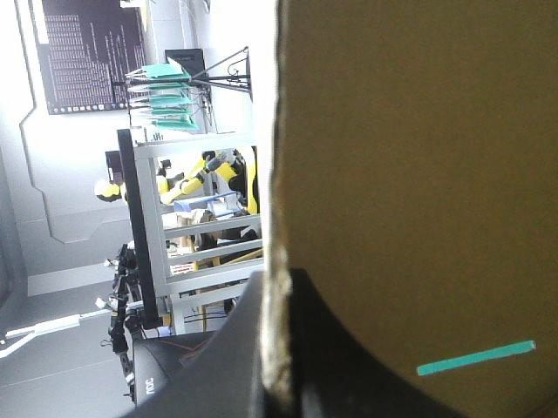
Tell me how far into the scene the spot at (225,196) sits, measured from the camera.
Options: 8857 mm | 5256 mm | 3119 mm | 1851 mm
3119 mm
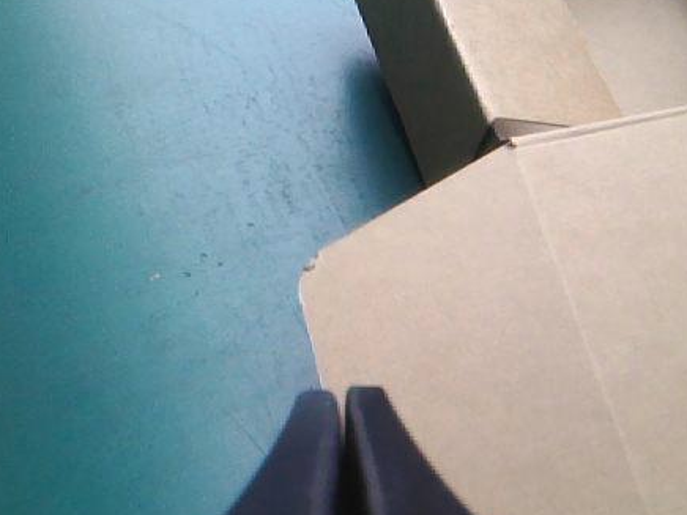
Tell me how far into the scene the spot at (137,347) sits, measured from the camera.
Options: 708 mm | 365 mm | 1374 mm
365 mm
